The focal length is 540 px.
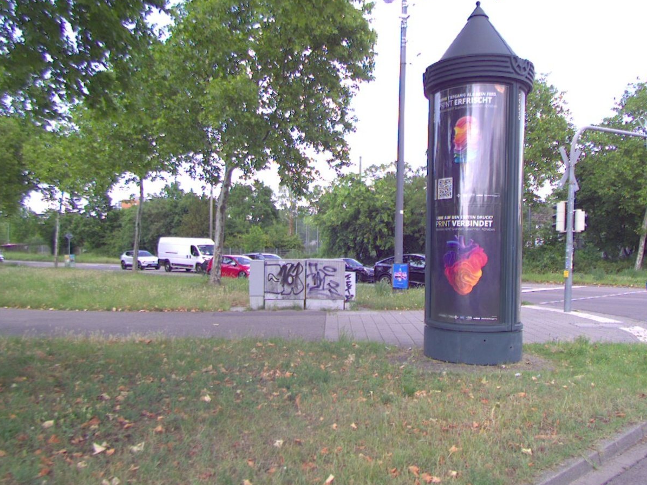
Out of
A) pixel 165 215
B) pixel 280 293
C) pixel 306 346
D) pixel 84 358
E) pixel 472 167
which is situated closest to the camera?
pixel 84 358

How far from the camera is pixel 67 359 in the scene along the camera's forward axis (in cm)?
717

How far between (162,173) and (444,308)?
2171cm

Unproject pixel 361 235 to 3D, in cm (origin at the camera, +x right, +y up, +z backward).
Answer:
(339, 58, -4733)

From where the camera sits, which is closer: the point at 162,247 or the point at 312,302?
the point at 312,302

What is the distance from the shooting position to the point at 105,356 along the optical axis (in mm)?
7246

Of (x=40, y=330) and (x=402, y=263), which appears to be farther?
(x=402, y=263)

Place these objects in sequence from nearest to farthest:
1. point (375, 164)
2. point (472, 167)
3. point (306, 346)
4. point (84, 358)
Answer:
point (84, 358) → point (472, 167) → point (306, 346) → point (375, 164)

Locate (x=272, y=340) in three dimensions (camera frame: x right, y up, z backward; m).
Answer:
(-0.91, -1.70, -9.65)

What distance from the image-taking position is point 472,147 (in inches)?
309

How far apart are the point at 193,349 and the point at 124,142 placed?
54.5 feet

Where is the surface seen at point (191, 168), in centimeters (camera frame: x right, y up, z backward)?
(-631, 343, -2616)

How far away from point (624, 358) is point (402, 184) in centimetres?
1286

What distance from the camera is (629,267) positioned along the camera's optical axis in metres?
37.2

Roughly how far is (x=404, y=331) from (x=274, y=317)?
11.6ft

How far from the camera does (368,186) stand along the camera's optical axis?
160 ft

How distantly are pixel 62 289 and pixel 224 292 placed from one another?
5148mm

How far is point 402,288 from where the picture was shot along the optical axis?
19723mm

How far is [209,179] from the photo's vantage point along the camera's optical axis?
2573 centimetres

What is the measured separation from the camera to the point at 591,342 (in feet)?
29.6

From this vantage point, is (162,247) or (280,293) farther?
(162,247)

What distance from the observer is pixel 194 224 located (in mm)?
72309

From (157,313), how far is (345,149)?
353 inches
